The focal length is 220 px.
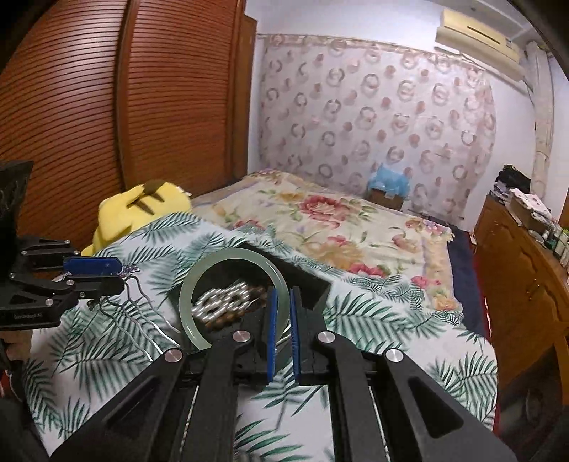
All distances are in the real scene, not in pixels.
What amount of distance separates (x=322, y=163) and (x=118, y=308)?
205.9 cm

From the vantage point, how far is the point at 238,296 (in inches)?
9.91

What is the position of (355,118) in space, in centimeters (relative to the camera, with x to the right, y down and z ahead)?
(64.3, -108.0, 166.3)

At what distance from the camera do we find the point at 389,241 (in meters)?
0.944

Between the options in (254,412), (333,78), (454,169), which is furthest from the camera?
(333,78)

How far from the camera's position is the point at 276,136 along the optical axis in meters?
2.081

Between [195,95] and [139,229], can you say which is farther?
[195,95]

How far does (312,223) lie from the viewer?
102.9 cm

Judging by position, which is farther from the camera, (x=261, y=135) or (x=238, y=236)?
(x=261, y=135)

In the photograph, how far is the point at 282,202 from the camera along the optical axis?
3.896 feet

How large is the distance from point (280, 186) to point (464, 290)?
114.2 cm

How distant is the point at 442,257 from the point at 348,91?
1578 mm

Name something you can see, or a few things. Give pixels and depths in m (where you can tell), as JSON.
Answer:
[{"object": "box", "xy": [313, 284], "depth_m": 0.239}, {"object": "slatted wardrobe", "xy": [89, 106]}, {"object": "pale green jade bangle", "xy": [188, 302]}]

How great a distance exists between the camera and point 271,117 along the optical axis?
1.997 m

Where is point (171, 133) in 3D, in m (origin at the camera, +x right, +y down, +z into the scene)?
(-0.537, -0.508, 0.859)

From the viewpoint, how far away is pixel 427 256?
2.816 feet

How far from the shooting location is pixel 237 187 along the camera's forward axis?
121.4cm

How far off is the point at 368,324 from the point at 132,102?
40.97 inches
